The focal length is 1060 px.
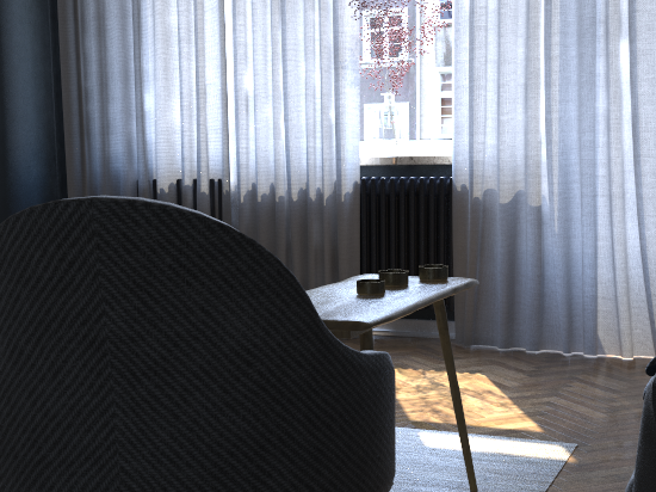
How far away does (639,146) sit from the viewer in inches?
168

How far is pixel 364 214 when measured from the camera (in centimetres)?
485

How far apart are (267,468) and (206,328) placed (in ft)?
0.67

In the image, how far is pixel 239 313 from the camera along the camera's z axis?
1.29 metres

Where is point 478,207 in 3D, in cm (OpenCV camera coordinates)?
(65, -16, 458)

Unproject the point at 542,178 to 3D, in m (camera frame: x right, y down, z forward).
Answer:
(0.90, -0.28, 4.50)

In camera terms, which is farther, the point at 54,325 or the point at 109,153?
the point at 109,153

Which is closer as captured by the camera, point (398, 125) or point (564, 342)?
point (564, 342)

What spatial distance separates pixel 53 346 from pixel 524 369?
310 centimetres

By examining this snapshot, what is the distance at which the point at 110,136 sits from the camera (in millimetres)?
5361

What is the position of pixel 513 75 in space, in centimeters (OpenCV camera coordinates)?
(77, -71, 449)

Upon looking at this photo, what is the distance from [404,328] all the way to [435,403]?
136 cm

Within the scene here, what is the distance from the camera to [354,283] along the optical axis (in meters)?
2.53

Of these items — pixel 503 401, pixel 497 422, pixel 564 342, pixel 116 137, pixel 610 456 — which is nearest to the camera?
pixel 610 456

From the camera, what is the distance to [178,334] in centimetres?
127

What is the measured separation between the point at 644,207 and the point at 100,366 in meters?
3.38

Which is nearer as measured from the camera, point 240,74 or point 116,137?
point 240,74

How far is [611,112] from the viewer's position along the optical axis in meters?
4.30

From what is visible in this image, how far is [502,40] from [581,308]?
117 centimetres

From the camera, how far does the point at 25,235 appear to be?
49.8 inches

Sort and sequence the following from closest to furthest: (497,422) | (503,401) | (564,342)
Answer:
(497,422) < (503,401) < (564,342)

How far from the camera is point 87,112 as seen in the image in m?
5.40

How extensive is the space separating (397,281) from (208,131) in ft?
9.34
